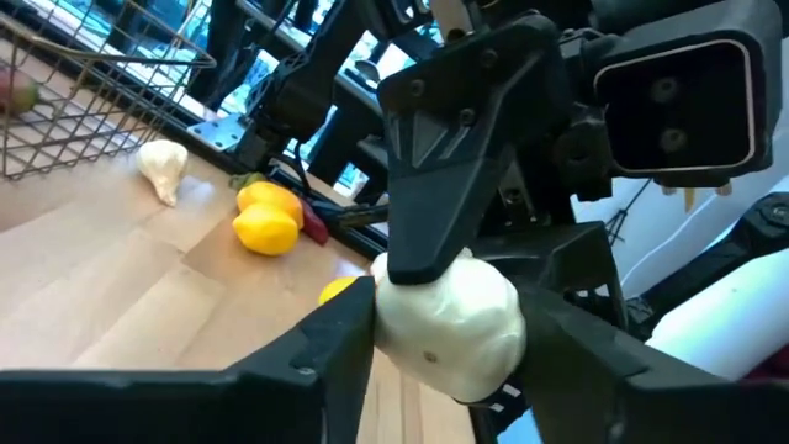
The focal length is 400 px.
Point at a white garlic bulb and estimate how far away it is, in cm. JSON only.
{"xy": [450, 322], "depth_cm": 8.7}
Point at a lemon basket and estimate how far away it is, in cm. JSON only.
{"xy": [132, 100], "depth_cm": 48.5}
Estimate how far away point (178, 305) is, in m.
0.31
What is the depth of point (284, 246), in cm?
41.9
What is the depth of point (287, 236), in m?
0.42
